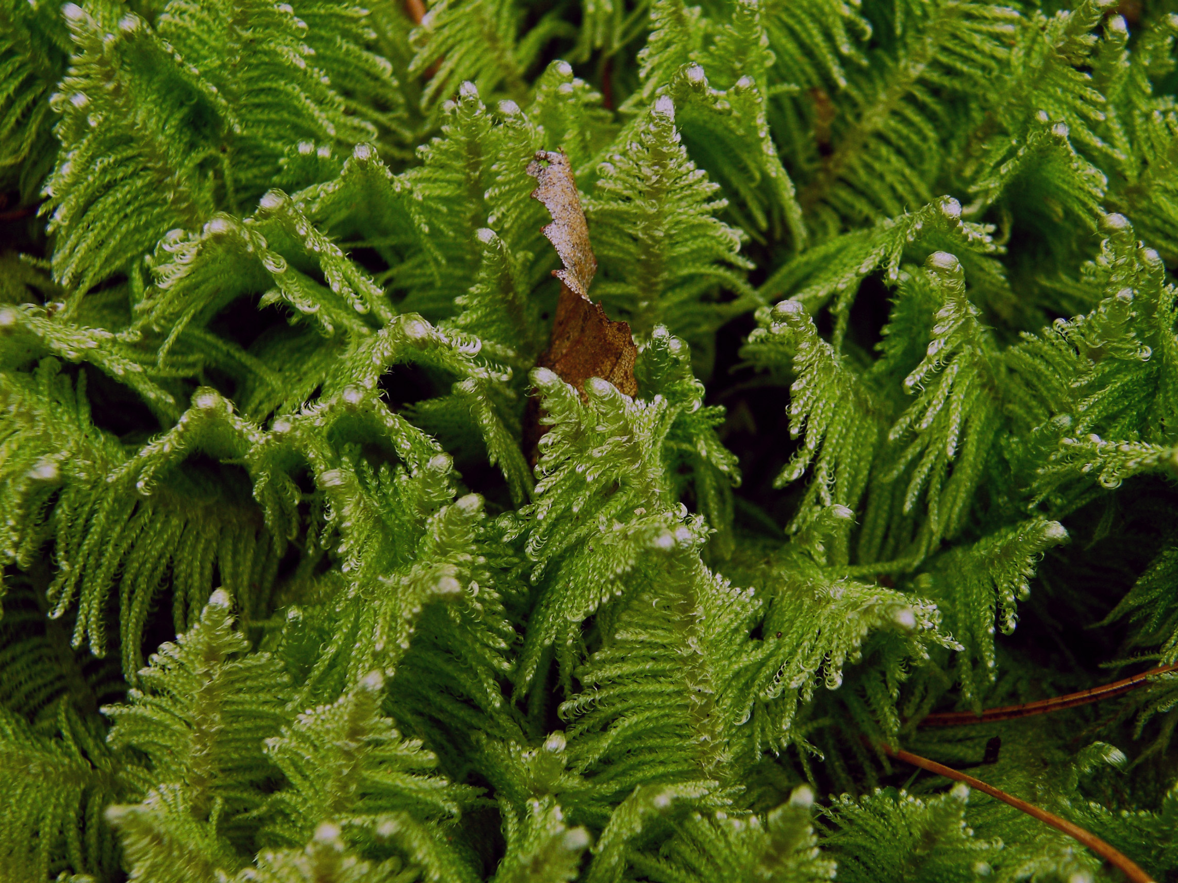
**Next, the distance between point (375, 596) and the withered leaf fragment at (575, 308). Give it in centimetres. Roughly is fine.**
3

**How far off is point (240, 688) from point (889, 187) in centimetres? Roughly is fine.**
8

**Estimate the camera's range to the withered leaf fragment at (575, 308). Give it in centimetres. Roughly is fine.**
10

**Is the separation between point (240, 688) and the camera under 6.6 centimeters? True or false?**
False.

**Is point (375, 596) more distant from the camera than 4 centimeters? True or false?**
True.

